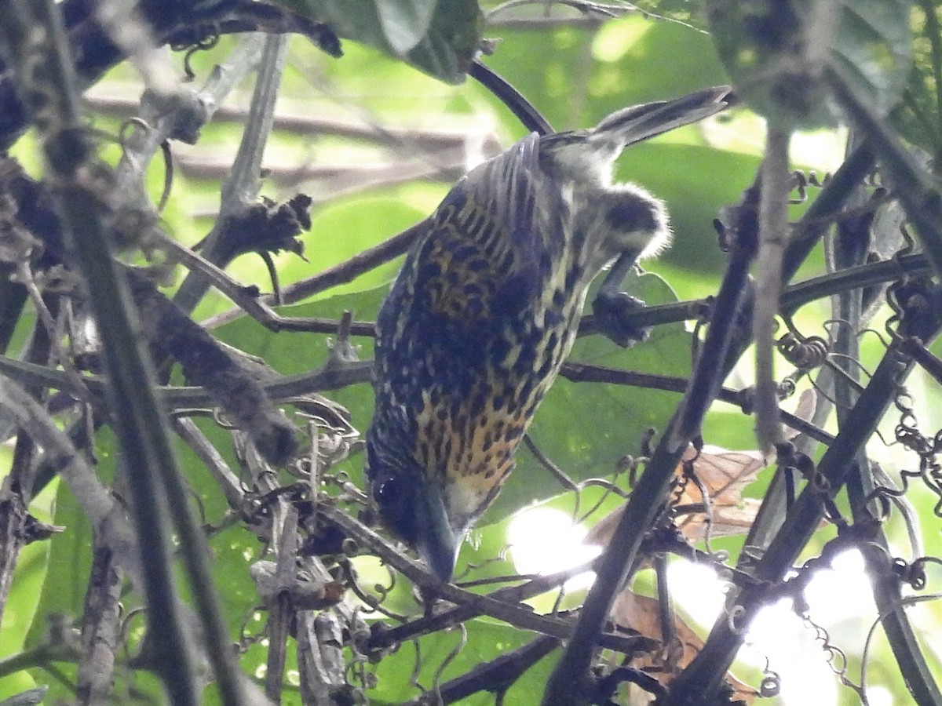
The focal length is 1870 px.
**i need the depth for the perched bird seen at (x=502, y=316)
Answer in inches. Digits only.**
21.8

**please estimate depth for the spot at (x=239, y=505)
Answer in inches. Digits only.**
16.9

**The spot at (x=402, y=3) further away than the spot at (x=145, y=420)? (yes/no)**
yes

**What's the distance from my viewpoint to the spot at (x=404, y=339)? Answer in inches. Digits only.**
21.8

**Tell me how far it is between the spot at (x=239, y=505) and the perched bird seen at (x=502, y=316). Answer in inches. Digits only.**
5.8

